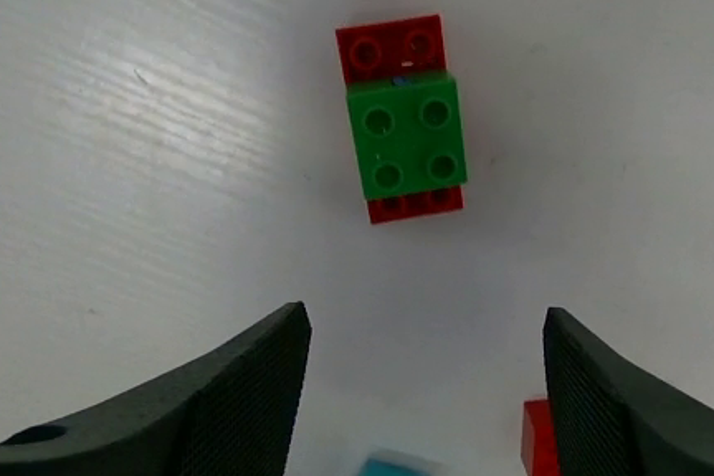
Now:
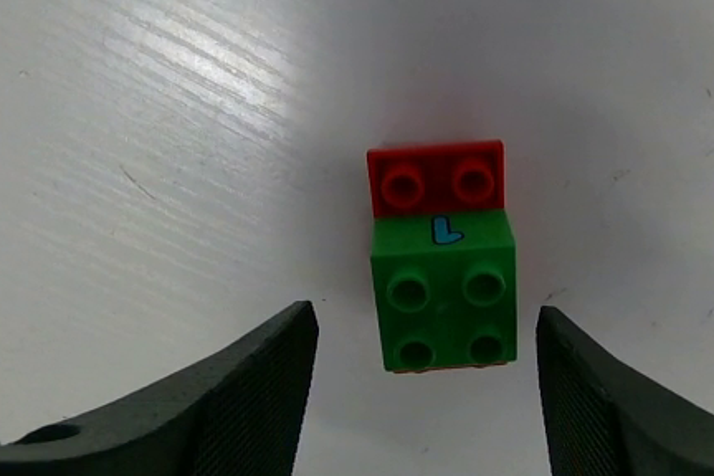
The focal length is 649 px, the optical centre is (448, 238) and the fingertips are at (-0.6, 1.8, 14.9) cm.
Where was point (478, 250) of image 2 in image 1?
[428, 86]
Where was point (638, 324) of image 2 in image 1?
[568, 177]
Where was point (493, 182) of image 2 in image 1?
[435, 44]
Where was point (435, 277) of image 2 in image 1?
[397, 107]
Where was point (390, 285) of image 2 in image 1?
[364, 116]
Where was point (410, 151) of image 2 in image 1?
[369, 26]
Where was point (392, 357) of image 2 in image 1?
[370, 181]
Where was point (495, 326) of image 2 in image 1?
[447, 147]
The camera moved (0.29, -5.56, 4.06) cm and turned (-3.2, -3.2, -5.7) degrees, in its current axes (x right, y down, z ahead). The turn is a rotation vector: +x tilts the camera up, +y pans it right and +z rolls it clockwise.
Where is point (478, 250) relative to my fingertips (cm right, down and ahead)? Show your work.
Same point in image 1: (428, 86)
Lens distortion: small
Without the rotation = (428, 86) rotated by (3.2, 3.2, 5.7) degrees = (481, 48)
Disparity in y = 48 - 250 = -202 px
Pixels from centre = 48 - 238 = -190 px
Depth = (focal length * move down - pixels from centre * move ahead) / disparity = (649 * (-5.56) - (-190) * 4.06) / (-202) = (-3608.44 - (-771.4)) / (-202) = -2837.04 / (-202) = 14.0 cm
Right of the camera = (x - centre x) * depth / focal length = (478 - 448) * 14.0 / 649 = 0.6 cm
Down from the camera = (y - centre y) * depth / focal length = (250 - 238) * 14.0 / 649 = 0.3 cm
Offset = (right, down, depth) - fingertips = (0.6, 0.3, 14.0) - (-0.6, 1.8, 14.9) = (1.2, -1.5, -0.9) cm
Would the fingertips close on that exact spot? maybe
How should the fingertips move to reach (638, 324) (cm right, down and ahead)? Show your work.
Same point in image 1: (568, 177)
Lens distortion: small
Without the rotation = (568, 177) rotated by (3.2, 3.2, 5.7) degrees = (614, 154)
Disparity in y = 154 - 324 = -170 px
Pixels from centre = 154 - 238 = -84 px
Depth = (focal length * move down - pixels from centre * move ahead) / disparity = (649 * (-5.56) - (-84) * 4.06) / (-170) = (-3608.44 - (-341.04)) / (-170) = -3267.4 / (-170) = 19.2 cm
Right of the camera = (x - centre x) * depth / focal length = (638 - 448) * 19.2 / 649 = 5.6 cm
Down from the camera = (y - centre y) * depth / focal length = (324 - 238) * 19.2 / 649 = 2.5 cm
Offset = (right, down, depth) - fingertips = (5.6, 2.5, 19.2) - (-0.6, 1.8, 14.9) = (6.2, 0.7, 4.3) cm
Would the fingertips close on that exact spot? no
